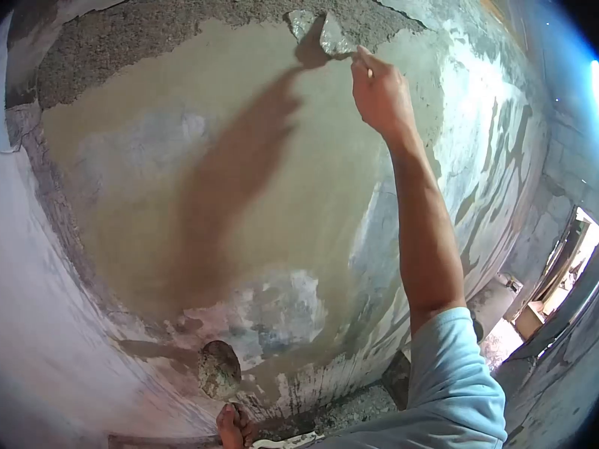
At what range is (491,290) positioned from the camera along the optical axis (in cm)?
143.3

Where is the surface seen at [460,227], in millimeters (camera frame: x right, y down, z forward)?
(728, 6, 848)

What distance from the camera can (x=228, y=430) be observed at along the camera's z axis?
0.33 meters

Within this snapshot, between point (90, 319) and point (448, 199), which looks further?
point (448, 199)

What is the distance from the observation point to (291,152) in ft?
1.29

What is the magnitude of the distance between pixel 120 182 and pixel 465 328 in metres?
0.55

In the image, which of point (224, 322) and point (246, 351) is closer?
point (224, 322)

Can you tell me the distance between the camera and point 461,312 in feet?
0.76

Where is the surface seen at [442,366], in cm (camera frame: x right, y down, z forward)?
(16.6, 15.8, 18.5)

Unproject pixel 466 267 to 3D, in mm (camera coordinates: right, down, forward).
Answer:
(1055, 257, 1144)

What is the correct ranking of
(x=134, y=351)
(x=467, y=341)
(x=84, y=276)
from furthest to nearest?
(x=134, y=351) → (x=84, y=276) → (x=467, y=341)

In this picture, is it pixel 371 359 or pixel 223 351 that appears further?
pixel 371 359

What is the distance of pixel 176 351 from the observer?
55.1 cm

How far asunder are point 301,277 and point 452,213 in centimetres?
62.6

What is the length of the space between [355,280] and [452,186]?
46.8 centimetres

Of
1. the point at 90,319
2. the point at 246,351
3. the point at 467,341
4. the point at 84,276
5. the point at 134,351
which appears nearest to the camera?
the point at 467,341

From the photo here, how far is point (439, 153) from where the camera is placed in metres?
0.55

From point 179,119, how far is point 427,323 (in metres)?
0.46

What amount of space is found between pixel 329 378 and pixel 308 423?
0.70 meters

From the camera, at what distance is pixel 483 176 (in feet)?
2.40

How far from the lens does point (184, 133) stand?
304 mm

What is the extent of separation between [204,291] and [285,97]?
0.44 m

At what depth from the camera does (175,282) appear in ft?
1.42
